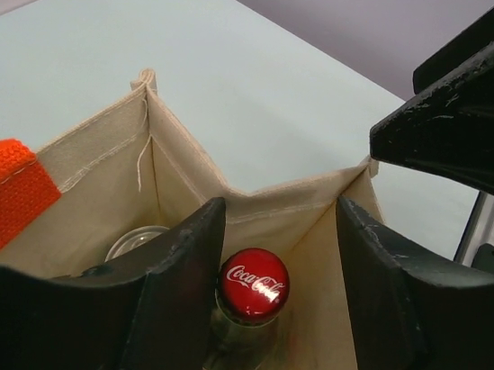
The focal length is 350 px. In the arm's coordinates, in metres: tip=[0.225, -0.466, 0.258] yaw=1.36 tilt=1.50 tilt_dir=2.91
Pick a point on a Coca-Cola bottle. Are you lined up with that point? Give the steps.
Coca-Cola bottle: at (251, 292)
Spot straight below the gripper: (270, 229)
Gap right in the image ≈ -0.010 m
Gap up in the image ≈ -0.037 m
Image right, in the arm's axes = (cos(yaw), sin(yaw)) = (cos(1.36), sin(1.36)) = (0.209, 0.978)
Image up, in the arm's axes = (-sin(yaw), cos(yaw)) = (-0.978, 0.209)
Move = gap right × image right + gap up × image up = -0.010 × (0.209, 0.978) + (-0.037) × (-0.978, 0.209) = (0.034, -0.018) m
Goal = tip + move = (0.225, -0.466) + (0.034, -0.018) = (0.259, -0.484) m
Length of the move = √(0.034² + (-0.018)²) = 0.038 m
Lined up (within 0.02 m)? 0.038 ≥ 0.02, so no
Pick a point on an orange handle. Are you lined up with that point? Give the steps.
Orange handle: at (25, 190)
Spot straight below the gripper: (270, 229)
Gap right in the image ≈ -0.099 m
Gap up in the image ≈ -0.001 m
Image right, in the arm's axes = (cos(yaw), sin(yaw)) = (cos(1.36), sin(1.36)) = (0.209, 0.978)
Image up, in the arm's axes = (-sin(yaw), cos(yaw)) = (-0.978, 0.209)
Move = gap right × image right + gap up × image up = -0.099 × (0.209, 0.978) + (-0.001) × (-0.978, 0.209) = (-0.020, -0.097) m
Goal = tip + move = (0.225, -0.466) + (-0.020, -0.097) = (0.205, -0.563) m
Length of the move = √((-0.020)² + (-0.097)²) = 0.099 m
Lined up (within 0.02 m)? 0.099 ≥ 0.02, so no
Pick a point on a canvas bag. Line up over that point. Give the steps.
Canvas bag: at (128, 170)
Spot straight below the gripper: (270, 229)
Gap right in the image ≈ -0.073 m
Gap up in the image ≈ 0.031 m
Image right, in the arm's axes = (cos(yaw), sin(yaw)) = (cos(1.36), sin(1.36)) = (0.209, 0.978)
Image up, in the arm's axes = (-sin(yaw), cos(yaw)) = (-0.978, 0.209)
Move = gap right × image right + gap up × image up = -0.073 × (0.209, 0.978) + 0.031 × (-0.978, 0.209) = (-0.046, -0.065) m
Goal = tip + move = (0.225, -0.466) + (-0.046, -0.065) = (0.179, -0.531) m
Length of the move = √((-0.046)² + (-0.065)²) = 0.080 m
Lined up before moving (within 0.02 m)? 0.080 ≥ 0.02, so no
